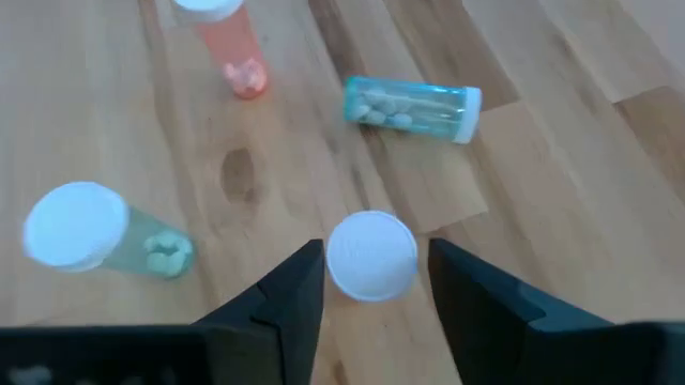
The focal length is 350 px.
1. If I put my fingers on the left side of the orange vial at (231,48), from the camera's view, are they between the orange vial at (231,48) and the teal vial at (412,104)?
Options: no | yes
no
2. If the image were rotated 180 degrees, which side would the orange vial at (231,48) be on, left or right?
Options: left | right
right
